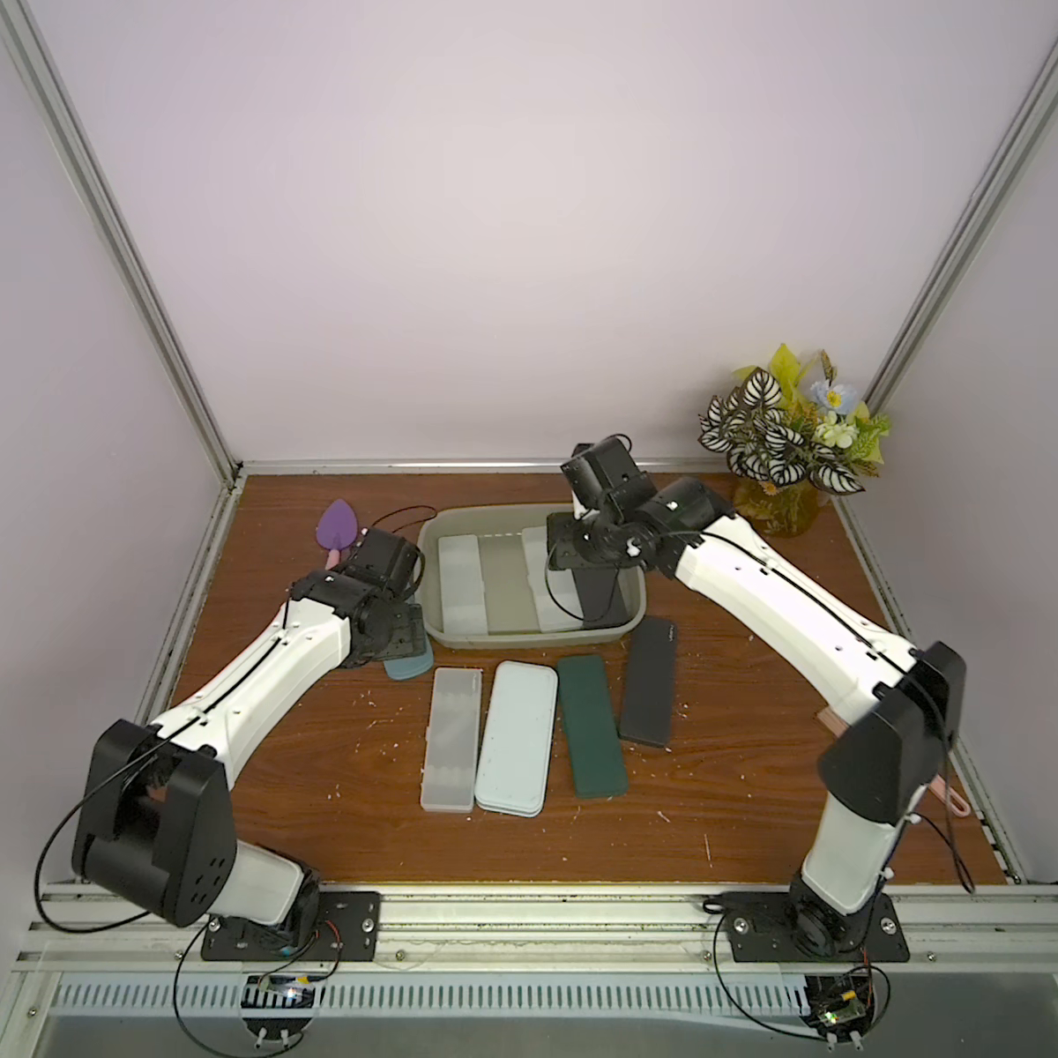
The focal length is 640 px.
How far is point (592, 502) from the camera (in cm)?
63.4
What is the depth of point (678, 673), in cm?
97.1
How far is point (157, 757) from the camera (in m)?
0.461
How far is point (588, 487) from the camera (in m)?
0.630
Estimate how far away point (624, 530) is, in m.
0.592
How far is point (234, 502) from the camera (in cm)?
122.6
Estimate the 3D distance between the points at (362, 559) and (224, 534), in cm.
59.0
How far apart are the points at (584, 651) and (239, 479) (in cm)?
75.1
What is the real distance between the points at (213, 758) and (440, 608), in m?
0.581
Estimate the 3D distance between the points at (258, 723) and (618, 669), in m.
0.597
